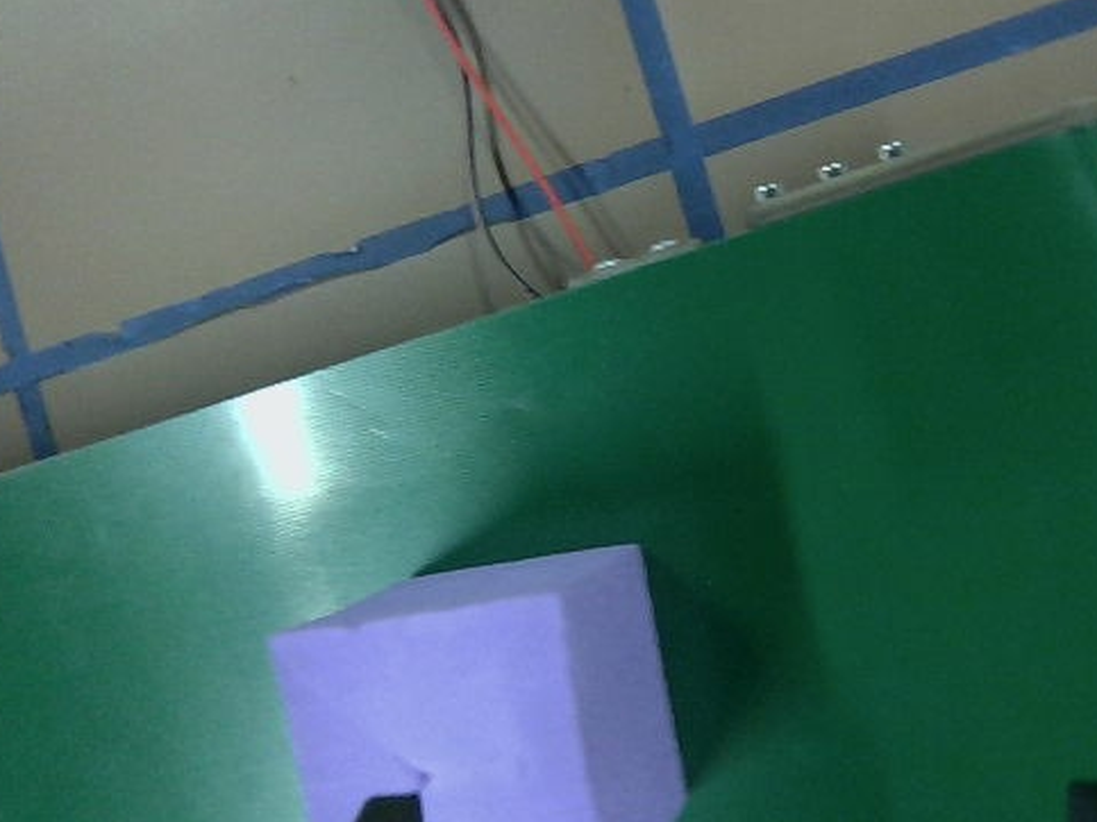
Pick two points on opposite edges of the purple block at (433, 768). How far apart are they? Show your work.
Physical size ≈ 7.9 cm
Opposite edges: (302, 794), (672, 723)
Apparent size = √((672 − 302)² + (794 − 723)²) = 377 px
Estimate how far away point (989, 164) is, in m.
0.224
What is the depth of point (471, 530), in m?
0.253
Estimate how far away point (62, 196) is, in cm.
35.1
